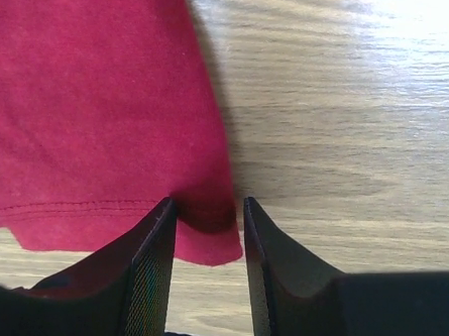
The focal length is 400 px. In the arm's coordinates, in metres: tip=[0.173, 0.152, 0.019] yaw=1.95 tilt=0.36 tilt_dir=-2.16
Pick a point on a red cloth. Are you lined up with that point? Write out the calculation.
Red cloth: at (58, 109)
Spot straight below the gripper: (208, 204)
Error right in the image ≈ -0.055 m
Error up in the image ≈ 0.036 m
Image right, in the arm's axes = (cos(yaw), sin(yaw)) = (cos(1.95), sin(1.95)) = (-0.370, 0.929)
Image up, in the arm's axes = (-sin(yaw), cos(yaw)) = (-0.929, -0.370)
Move = error right × image right + error up × image up = -0.055 × (-0.370, 0.929) + 0.036 × (-0.929, -0.370) = (-0.013, -0.064) m
Target = tip + move = (0.173, 0.152) + (-0.013, -0.064) = (0.160, 0.088) m
Length of the move = √((-0.013)² + (-0.064)²) = 0.065 m
Lined up (within 0.02 m)? 0.065 ≥ 0.02, so no
